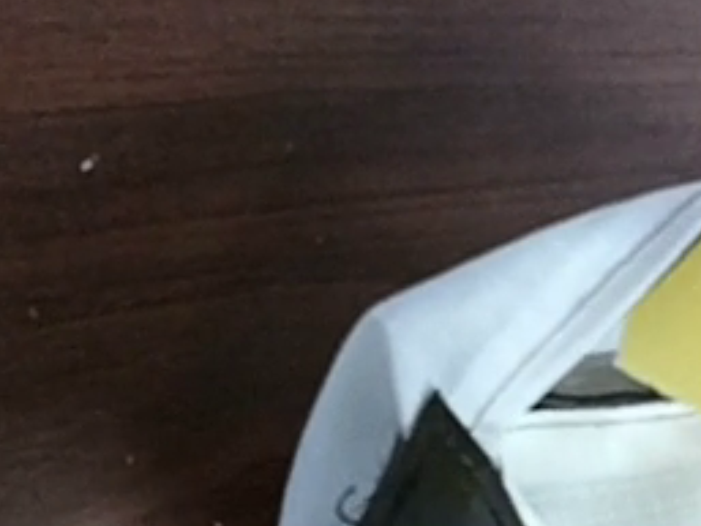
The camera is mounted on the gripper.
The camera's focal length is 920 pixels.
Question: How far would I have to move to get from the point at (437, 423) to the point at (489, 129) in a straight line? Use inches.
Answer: My estimate is 4.6 in.

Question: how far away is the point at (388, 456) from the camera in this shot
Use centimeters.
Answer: Maybe 11.6 cm.

